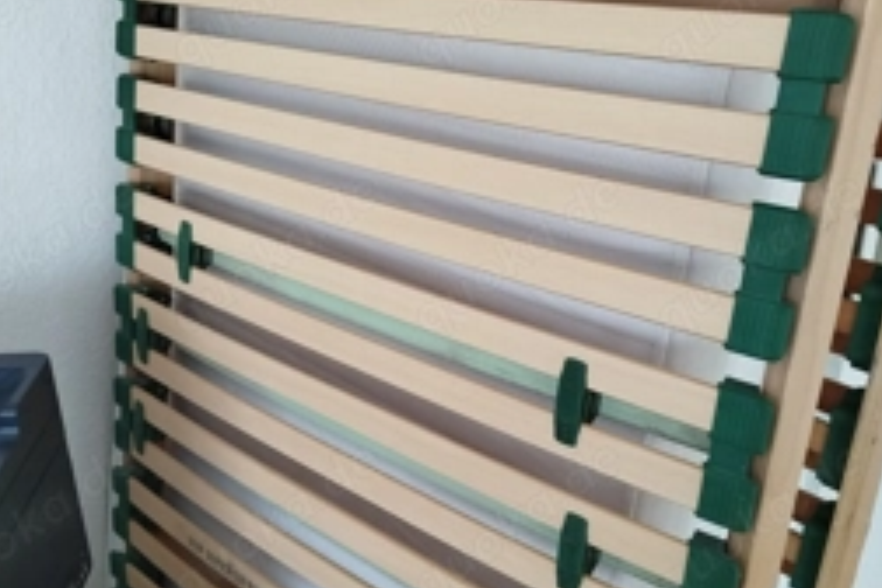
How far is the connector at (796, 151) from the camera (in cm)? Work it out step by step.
Edge pixels: (801, 113), (790, 179)
Real size ≈ 4.8 cm
Apparent size = √((801 - 790)² + (179 - 113)²) = 67 px
Focal length ≈ 970 px
Depth = focal length × real size / apparent size = 970 × 4.8 / 67 = 69.5 cm
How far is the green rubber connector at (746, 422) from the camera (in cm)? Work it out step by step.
Edge pixels: (750, 385), (736, 450)
Real size ≈ 5.2 cm
Apparent size = √((750 - 736)² + (450 - 385)²) = 66 px
Depth = focal length × real size / apparent size = 970 × 5.2 / 66 = 76.4 cm
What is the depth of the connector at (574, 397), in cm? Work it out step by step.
Edge pixels: (579, 359), (568, 446)
Real size ≈ 7.8 cm
Apparent size = √((579 - 568)² + (446 - 359)²) = 88 px
Depth = focal length × real size / apparent size = 970 × 7.8 / 88 = 86.0 cm
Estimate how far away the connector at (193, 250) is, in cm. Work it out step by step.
Edge pixels: (187, 221), (187, 283)
Real size ≈ 7.9 cm
Apparent size = 283 - 221 = 62 px
Depth = focal length × real size / apparent size = 970 × 7.9 / 62 = 123.6 cm
